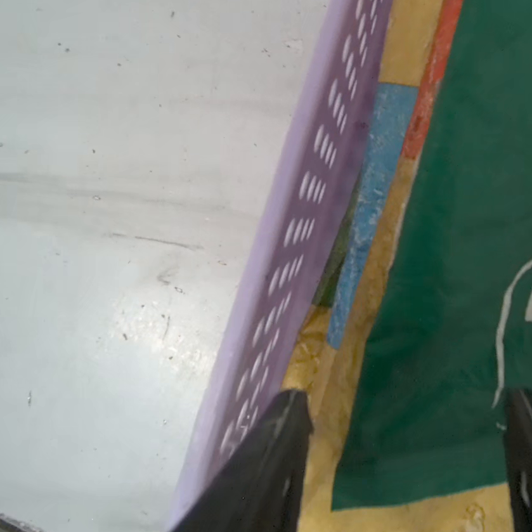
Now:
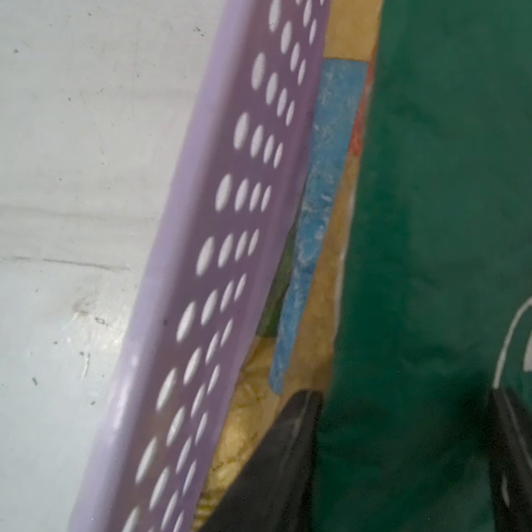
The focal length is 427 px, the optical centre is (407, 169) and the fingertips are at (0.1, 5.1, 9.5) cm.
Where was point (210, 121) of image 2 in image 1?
[304, 127]
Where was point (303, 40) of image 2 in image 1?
[357, 66]
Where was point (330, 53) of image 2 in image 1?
[384, 78]
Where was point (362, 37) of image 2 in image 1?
[412, 67]
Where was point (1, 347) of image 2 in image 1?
[100, 307]
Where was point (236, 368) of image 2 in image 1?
[293, 331]
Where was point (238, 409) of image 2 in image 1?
[296, 364]
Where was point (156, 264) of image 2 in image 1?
[264, 232]
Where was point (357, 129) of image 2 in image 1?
[413, 132]
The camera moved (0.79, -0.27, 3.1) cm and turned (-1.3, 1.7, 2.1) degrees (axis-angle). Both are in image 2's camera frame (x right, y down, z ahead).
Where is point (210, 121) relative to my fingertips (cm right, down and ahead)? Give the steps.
Same point in image 1: (304, 127)
Lens distortion: small
Without the rotation = (304, 127) rotated by (1.3, -1.7, -2.1) degrees = (289, 121)
Disparity in x = 289 - 210 = 79 px
Pixels from centre = 289 - 407 = -118 px
Depth = (focal length * move right - pixels from centre * move ahead) / disparity = (427 * 0.79 - (-118) * 3.1) / 79 = (337.33 - (-365.8)) / 79 = 703.13 / 79 = 8.9 cm
Right of the camera = (x - centre x) * depth / focal length = (210 - 407) * 8.9 / 427 = -4.1 cm
Down from the camera = (y - centre y) * depth / focal length = (121 - 169) * 8.9 / 427 = -1.0 cm
From the fingertips = (right, down, depth) - fingertips = (-4.1, -1.0, 8.9) - (0.1, 5.1, 9.5) = (-4.2, -6.1, -0.6) cm
Is that point where the fingertips would close? no
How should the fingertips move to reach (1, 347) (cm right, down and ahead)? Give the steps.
Same point in image 1: (100, 307)
Lens distortion: small
Without the rotation = (100, 307) rotated by (1.3, -1.7, -2.1) degrees = (88, 311)
Disparity in x = 88 - 1 = 87 px
Pixels from centre = 88 - 407 = -319 px
Depth = (focal length * move right - pixels from centre * move ahead) / disparity = (427 * 0.79 - (-319) * 3.1) / 87 = (337.33 - (-988.9)) / 87 = 1326.23 / 87 = 15.2 cm
Right of the camera ~ -14.5 cm
Down from the camera ~ 6.0 cm
From the fingertips = (right, down, depth) - fingertips = (-14.5, 6.0, 15.2) - (0.1, 5.1, 9.5) = (-14.6, 0.9, 5.7) cm
Is that point where the fingertips would close? no
